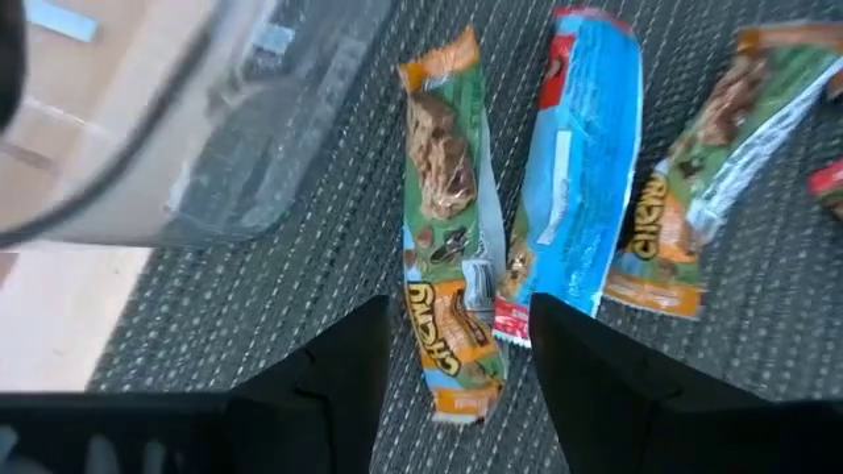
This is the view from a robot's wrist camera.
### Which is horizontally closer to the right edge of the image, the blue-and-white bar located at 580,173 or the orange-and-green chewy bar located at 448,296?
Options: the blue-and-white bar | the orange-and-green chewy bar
the blue-and-white bar

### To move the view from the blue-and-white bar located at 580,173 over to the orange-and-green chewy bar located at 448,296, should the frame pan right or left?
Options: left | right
left

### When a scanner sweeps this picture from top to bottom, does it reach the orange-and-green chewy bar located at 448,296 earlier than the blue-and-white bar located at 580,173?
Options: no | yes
no

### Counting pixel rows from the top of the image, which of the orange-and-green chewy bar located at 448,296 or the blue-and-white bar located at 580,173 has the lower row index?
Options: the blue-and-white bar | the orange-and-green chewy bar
the blue-and-white bar

